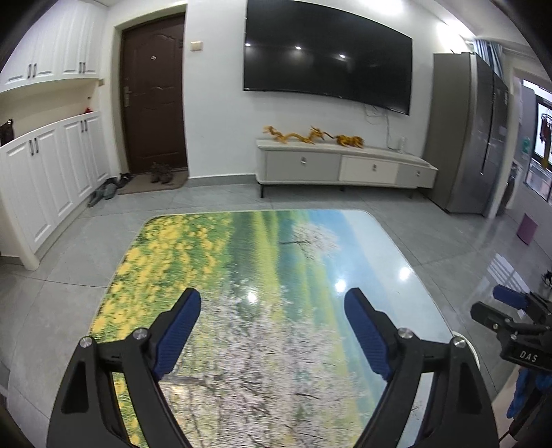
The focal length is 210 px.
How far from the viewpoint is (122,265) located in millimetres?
340

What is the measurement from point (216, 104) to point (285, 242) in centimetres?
151.9

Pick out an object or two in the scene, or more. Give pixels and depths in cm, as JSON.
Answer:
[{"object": "large dark television", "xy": [328, 55], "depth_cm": 119.9}, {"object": "glossy table", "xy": [262, 261], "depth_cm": 37.3}, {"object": "brown door", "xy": [155, 96], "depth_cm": 171.1}, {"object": "low white cabinet", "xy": [345, 169], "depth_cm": 158.2}]

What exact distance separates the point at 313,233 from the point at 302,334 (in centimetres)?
23.5

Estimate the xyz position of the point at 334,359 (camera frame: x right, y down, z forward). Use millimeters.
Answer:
(77, 161, 224)

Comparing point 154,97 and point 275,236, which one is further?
point 154,97

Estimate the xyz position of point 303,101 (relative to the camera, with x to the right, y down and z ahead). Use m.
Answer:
(0.248, -1.071, 1.479)

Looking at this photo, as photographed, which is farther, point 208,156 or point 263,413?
point 208,156

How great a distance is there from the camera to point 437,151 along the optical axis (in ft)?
5.281

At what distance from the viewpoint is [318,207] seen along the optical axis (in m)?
1.529

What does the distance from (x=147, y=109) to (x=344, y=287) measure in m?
2.566

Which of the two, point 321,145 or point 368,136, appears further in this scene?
point 368,136

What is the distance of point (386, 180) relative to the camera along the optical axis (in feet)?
5.519

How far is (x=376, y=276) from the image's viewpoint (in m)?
0.343

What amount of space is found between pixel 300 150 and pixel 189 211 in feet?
3.007

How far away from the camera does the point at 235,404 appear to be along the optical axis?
6.88 inches

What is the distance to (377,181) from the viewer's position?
66.03 inches

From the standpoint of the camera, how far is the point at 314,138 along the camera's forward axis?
1.591m
